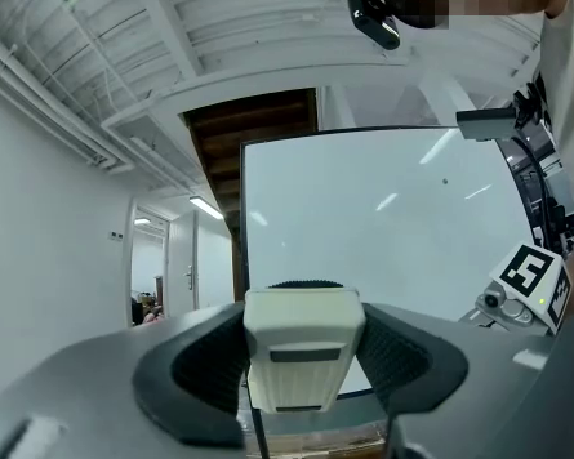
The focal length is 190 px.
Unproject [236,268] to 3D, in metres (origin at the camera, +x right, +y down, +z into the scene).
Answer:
(-0.974, 0.767, 3.722)

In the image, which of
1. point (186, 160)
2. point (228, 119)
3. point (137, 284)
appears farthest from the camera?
point (137, 284)

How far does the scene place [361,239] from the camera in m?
0.566

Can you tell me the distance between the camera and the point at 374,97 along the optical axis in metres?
1.516

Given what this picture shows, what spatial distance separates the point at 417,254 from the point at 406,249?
0.128 feet

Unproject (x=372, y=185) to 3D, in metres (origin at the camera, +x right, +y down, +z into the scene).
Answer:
(0.283, -0.146, 0.598)

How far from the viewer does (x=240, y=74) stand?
3.886ft

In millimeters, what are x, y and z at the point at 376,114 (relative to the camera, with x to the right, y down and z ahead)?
(933, -1217, 1719)

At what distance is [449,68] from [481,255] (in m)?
1.760

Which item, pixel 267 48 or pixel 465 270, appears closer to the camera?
pixel 465 270

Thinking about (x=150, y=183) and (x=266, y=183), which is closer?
(x=266, y=183)

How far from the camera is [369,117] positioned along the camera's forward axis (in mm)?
1759

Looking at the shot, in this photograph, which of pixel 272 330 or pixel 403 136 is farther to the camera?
pixel 403 136

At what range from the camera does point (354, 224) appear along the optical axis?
57.8cm

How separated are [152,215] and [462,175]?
3720mm

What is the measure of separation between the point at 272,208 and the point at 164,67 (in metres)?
1.703

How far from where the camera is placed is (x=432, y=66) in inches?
41.60

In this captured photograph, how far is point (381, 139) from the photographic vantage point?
24.81 inches

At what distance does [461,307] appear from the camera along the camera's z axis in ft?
1.564

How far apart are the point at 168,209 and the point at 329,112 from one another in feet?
9.994

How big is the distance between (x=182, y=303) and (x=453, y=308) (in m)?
3.213

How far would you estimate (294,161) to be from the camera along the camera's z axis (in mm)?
647

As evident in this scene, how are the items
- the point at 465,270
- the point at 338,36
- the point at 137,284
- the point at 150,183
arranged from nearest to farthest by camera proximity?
1. the point at 465,270
2. the point at 338,36
3. the point at 150,183
4. the point at 137,284
